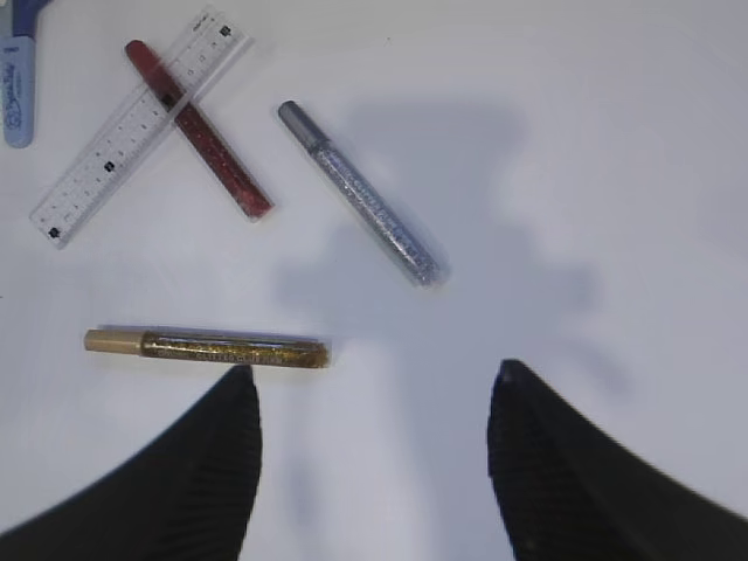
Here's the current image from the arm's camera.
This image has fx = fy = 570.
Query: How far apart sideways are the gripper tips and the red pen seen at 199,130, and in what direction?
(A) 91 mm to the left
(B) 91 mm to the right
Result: (A) 91 mm to the left
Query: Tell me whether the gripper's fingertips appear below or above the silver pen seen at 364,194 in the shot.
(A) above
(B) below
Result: (B) below
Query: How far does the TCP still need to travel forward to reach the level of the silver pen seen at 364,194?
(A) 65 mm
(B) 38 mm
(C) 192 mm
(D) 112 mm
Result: (C) 192 mm
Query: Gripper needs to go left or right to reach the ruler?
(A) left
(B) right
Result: (A) left
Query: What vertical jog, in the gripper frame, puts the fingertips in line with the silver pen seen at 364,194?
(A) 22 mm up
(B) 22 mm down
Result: (B) 22 mm down
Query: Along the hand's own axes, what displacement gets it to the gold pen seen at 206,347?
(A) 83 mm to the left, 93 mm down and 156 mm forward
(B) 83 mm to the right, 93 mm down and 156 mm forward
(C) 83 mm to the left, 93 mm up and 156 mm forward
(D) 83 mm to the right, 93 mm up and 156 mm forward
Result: (A) 83 mm to the left, 93 mm down and 156 mm forward
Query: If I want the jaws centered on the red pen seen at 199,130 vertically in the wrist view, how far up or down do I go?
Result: 6 mm up
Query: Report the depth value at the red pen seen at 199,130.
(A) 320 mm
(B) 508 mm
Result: (A) 320 mm
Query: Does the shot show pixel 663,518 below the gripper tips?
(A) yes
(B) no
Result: (A) yes
